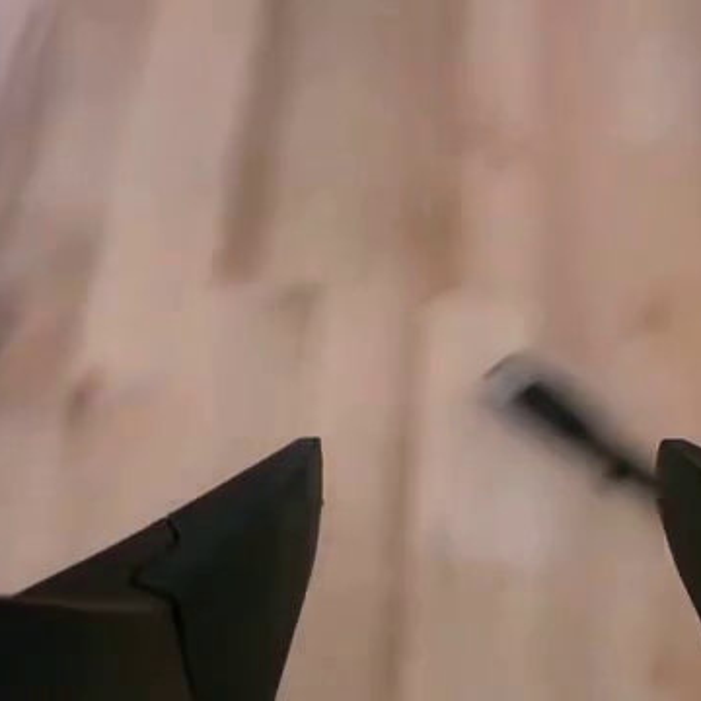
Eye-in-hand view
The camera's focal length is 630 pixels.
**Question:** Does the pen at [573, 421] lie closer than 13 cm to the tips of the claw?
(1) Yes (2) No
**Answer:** (2) No

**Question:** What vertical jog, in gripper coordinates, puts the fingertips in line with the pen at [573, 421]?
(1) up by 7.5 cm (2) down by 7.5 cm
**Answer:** (2) down by 7.5 cm

